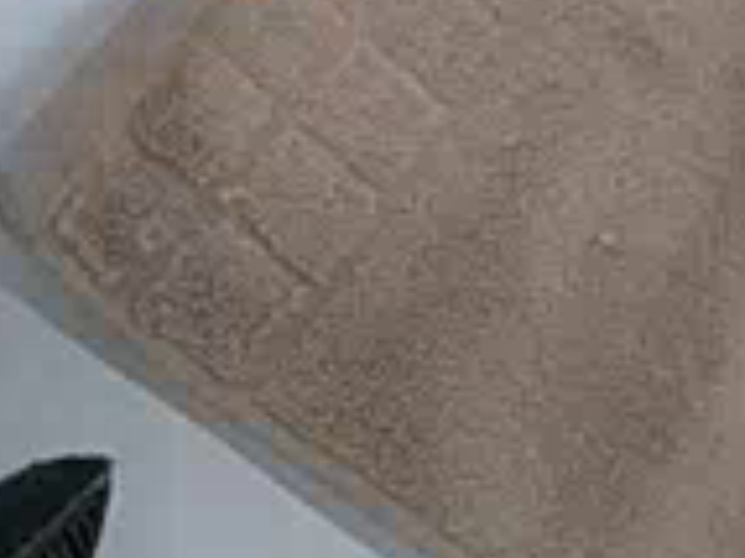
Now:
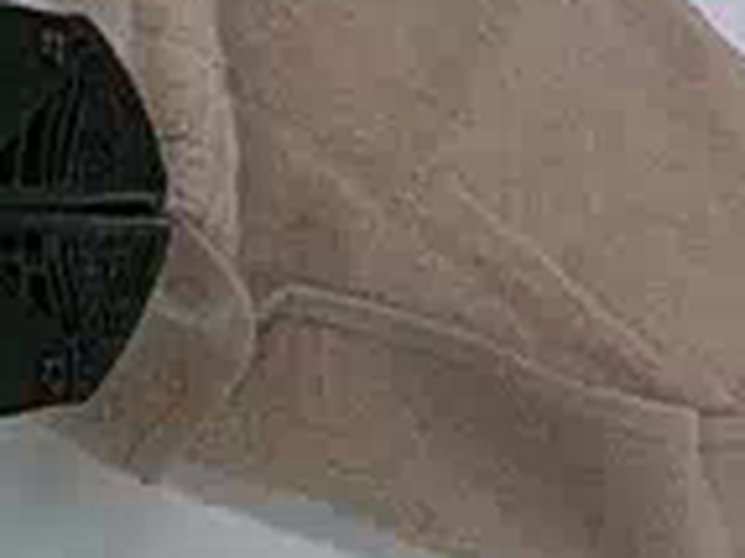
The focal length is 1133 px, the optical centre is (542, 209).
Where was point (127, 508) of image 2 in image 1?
[72, 372]
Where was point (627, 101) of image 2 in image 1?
out of view
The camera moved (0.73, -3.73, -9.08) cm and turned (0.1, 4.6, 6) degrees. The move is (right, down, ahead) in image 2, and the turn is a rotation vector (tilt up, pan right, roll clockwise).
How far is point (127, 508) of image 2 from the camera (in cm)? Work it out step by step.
Same point in image 1: (72, 372)
Lens distortion: small
Corrected for the turn = (72, 372) rotated by (-0.1, -4.6, -6) degrees = (-18, 435)
Disparity in x = -18 - 127 = -145 px
Pixels from centre = -18 - 542 = -560 px
Depth = (focal length * move right - pixels from centre * move ahead) / disparity = (1133 * 0.73 - (-560) * (-9.08)) / (-145) = (827.09 - 5084.8) / (-145) = -4257.71 / (-145) = 29.4 cm
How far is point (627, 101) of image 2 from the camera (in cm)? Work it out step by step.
Same point in image 1: out of view, so can't triangulate
Depth: about 45.1 cm
